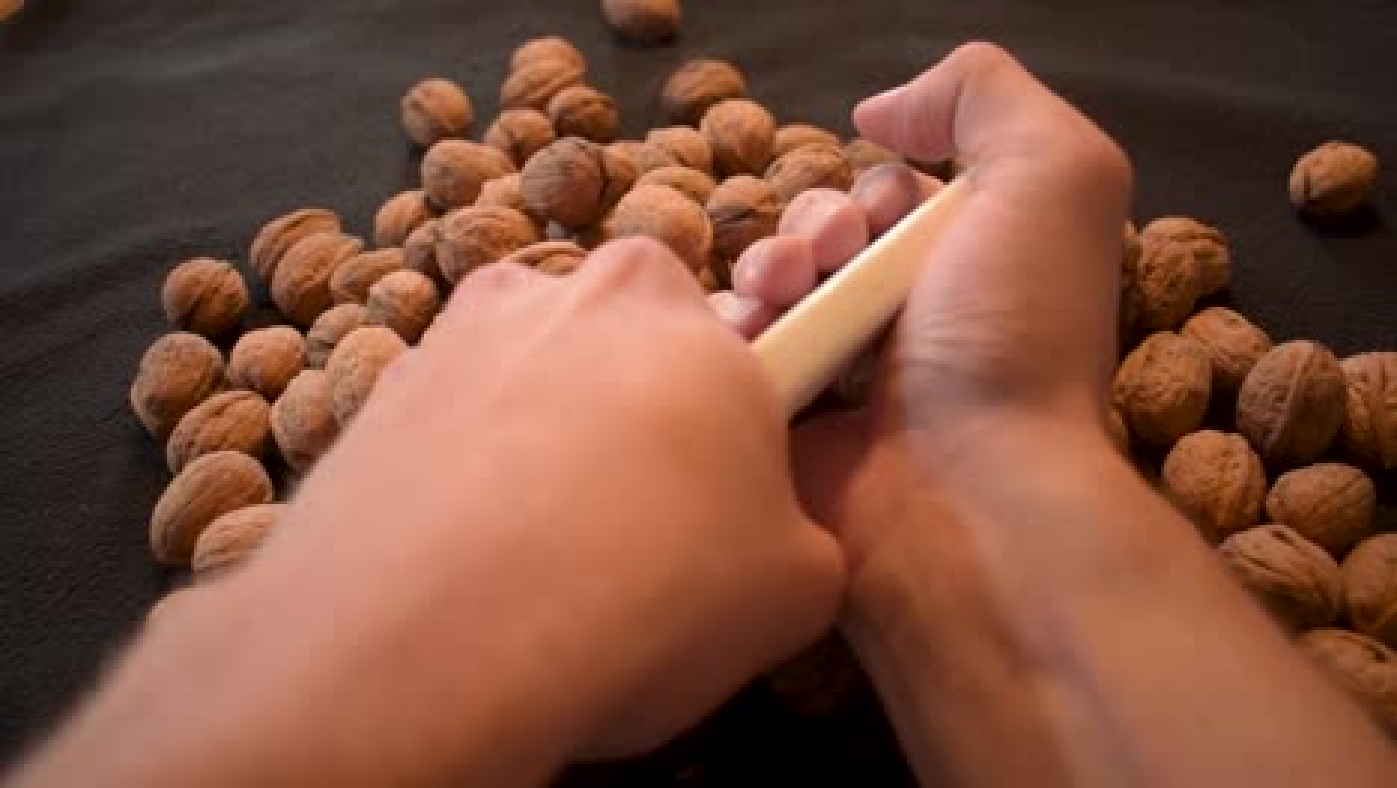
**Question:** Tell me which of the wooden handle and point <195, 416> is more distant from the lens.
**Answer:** Point <195, 416>.

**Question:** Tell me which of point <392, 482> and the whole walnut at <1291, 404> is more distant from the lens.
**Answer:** The whole walnut at <1291, 404>.

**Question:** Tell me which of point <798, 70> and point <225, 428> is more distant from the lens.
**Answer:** Point <798, 70>.

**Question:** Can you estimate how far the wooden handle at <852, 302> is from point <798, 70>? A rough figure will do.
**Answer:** 29 centimetres.

